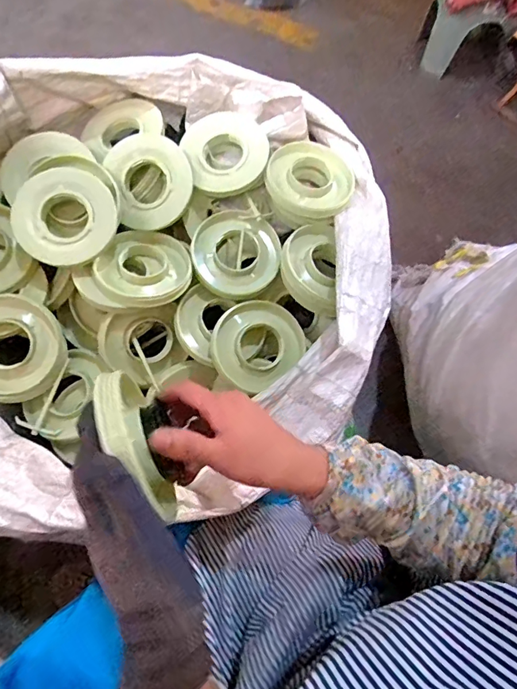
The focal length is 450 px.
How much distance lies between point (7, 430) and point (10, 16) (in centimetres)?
210.5

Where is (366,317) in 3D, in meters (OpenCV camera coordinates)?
(0.139, -0.035, 0.584)

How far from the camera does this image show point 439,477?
1.250ft

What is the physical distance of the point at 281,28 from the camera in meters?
2.355

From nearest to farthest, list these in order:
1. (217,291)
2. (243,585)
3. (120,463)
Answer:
(120,463), (243,585), (217,291)

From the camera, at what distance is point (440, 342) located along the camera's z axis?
811 millimetres

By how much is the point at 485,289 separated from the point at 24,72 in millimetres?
803

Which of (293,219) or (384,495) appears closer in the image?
(384,495)

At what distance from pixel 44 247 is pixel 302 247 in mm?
350

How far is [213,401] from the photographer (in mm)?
370

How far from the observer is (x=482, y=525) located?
365 mm

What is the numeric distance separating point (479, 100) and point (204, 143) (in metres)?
1.642

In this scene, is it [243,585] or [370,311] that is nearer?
[243,585]

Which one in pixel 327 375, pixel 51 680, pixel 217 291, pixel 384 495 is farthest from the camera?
pixel 217 291

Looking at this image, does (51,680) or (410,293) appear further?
(410,293)

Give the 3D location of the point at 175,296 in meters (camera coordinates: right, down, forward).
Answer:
(-0.117, -0.068, 0.638)

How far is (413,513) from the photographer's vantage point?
14.40 inches

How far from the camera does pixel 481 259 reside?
102.5 centimetres

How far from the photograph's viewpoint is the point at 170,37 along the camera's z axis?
1634mm

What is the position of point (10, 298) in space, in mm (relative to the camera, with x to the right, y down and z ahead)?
(-326, -61, 594)

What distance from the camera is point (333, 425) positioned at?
0.540m

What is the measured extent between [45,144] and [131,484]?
55.6cm

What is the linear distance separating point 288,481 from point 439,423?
0.428 metres
